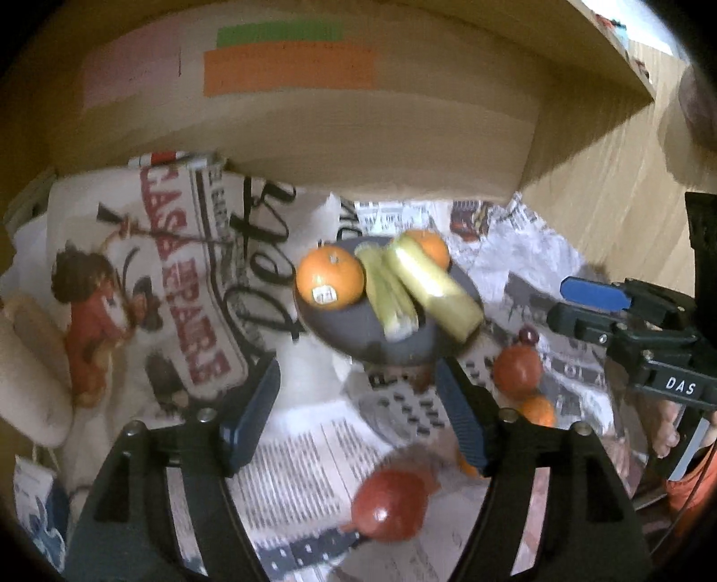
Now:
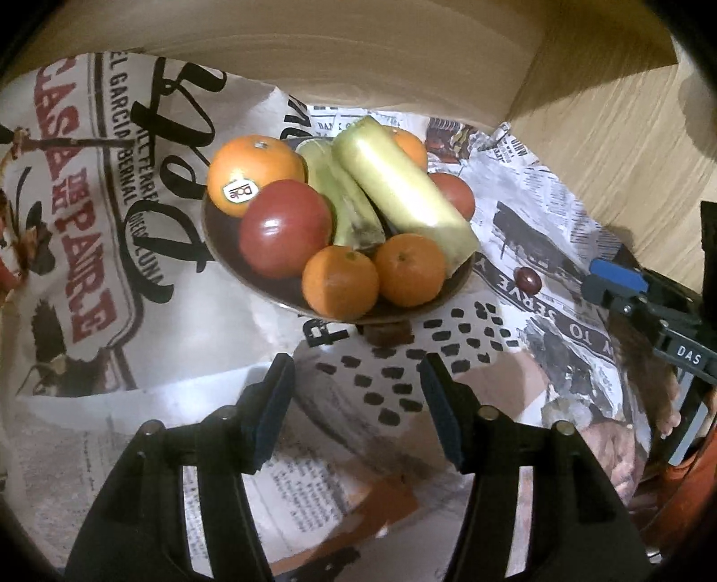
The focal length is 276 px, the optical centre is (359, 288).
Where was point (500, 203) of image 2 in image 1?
[511, 273]
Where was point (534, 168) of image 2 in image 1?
[544, 232]
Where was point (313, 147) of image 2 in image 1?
[367, 253]
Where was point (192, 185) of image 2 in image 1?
[276, 275]
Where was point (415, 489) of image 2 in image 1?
[439, 474]
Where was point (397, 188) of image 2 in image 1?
[426, 285]
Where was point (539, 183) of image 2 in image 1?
[548, 245]
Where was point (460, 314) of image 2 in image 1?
[472, 364]
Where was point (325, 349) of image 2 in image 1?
[382, 391]
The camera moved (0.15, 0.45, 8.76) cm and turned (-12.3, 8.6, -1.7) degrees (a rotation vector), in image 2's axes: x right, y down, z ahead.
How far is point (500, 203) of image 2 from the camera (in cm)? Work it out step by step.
Same point in image 1: (511, 273)
Lens distortion: too large to triangulate
Depth ≈ 27.6 cm
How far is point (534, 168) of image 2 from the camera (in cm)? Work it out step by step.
Same point in image 1: (544, 232)
Lens distortion: too large to triangulate
Depth ≈ 33.5 cm
